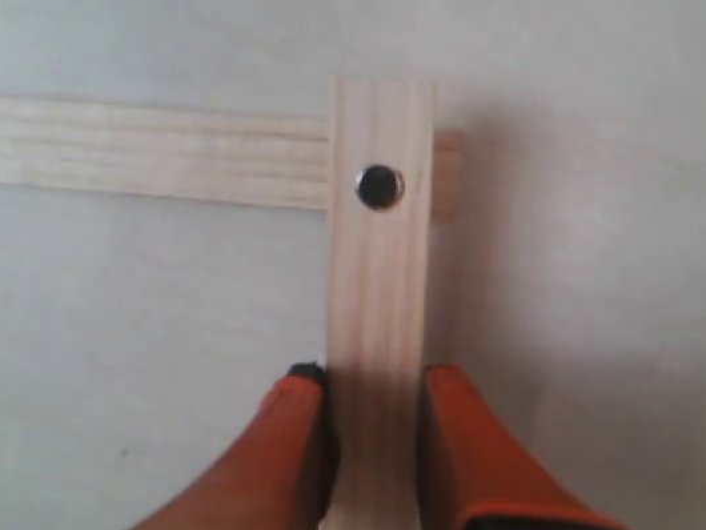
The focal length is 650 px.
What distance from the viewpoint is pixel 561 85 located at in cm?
12.5

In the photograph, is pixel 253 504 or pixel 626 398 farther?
pixel 626 398

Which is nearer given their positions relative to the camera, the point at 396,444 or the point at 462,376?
the point at 396,444

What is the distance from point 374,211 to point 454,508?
4.7cm

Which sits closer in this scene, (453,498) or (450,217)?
(453,498)

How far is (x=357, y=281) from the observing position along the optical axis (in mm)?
107

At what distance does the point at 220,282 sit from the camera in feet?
0.449

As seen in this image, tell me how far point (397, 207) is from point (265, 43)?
0.160 feet

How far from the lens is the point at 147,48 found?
0.131m

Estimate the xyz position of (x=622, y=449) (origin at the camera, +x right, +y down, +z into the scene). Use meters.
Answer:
(0.055, 0.038, 0.135)

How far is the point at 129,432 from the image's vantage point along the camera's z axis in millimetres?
144

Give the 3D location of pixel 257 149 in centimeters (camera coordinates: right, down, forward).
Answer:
(-1.8, -2.2, 12.3)

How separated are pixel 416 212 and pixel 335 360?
2.8 cm

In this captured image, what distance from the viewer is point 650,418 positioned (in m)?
0.134

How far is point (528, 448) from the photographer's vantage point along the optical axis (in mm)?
137

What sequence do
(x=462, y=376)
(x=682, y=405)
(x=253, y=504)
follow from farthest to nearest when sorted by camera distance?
(x=682, y=405), (x=462, y=376), (x=253, y=504)

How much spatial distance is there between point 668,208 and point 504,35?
0.153 ft

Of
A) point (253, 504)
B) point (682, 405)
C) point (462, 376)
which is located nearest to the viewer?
point (253, 504)

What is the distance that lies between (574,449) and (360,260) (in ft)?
0.217

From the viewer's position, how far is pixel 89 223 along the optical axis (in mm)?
138

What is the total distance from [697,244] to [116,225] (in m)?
0.116

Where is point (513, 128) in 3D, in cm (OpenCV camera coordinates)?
(3.2, -2.7, 12.7)

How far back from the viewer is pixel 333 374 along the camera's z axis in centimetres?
11.0
